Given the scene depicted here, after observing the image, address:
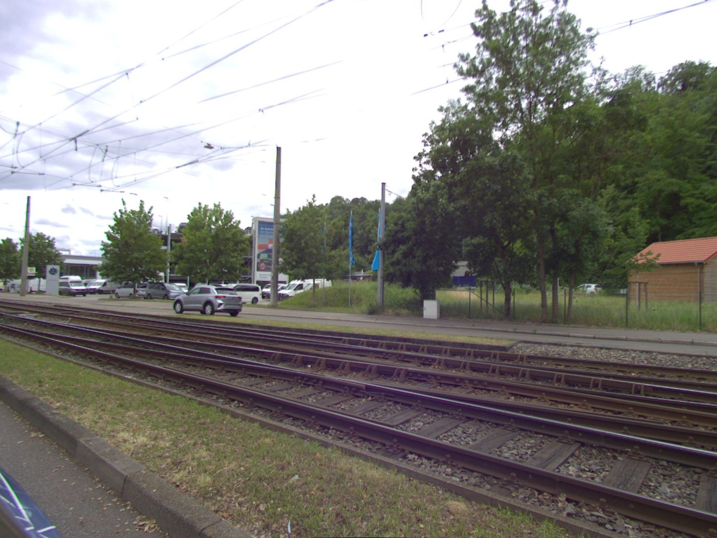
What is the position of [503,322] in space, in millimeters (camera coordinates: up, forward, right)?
(-2528, 21858, 7099)

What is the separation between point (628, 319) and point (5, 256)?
264 ft

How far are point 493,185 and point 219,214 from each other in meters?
26.4

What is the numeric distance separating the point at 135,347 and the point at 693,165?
2362 inches

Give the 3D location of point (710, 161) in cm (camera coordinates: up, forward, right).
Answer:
(1181, 5014, 3987)

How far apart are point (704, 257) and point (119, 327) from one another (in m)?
33.6

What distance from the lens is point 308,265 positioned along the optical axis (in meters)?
31.5

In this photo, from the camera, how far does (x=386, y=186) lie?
27.1m

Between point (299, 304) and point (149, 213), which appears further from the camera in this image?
point (149, 213)

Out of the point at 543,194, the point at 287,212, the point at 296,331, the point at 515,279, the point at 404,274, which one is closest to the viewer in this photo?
the point at 296,331

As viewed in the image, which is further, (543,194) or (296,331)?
(543,194)

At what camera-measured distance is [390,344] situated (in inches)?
462

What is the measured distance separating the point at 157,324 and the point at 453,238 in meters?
14.3

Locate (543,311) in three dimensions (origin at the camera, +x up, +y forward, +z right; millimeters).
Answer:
(-2074, 22170, 9241)

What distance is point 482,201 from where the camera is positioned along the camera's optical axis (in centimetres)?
2285

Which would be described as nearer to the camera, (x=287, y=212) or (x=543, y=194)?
(x=543, y=194)

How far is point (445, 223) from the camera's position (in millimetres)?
19517

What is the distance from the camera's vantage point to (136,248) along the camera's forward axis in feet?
150

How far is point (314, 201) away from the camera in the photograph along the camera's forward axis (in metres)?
31.6

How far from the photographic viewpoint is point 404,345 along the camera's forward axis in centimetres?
1155

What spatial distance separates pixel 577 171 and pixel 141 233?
38.8 m

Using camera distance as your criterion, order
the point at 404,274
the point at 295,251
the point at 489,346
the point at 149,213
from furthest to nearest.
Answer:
the point at 149,213 → the point at 295,251 → the point at 404,274 → the point at 489,346

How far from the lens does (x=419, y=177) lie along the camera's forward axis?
2237cm
